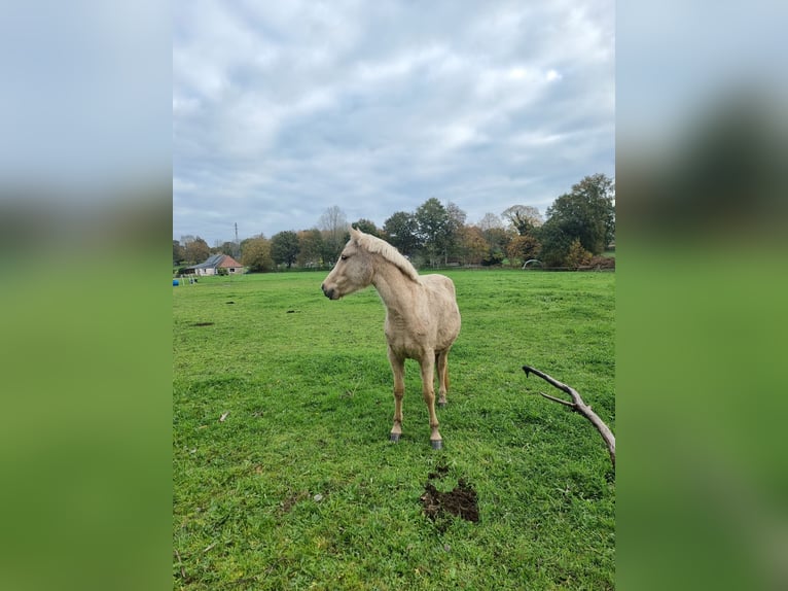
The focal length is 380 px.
- Compute the depth of the fallen tree branch at (x=578, y=408) in camera coordinates.
- Looks like 2.49 metres.
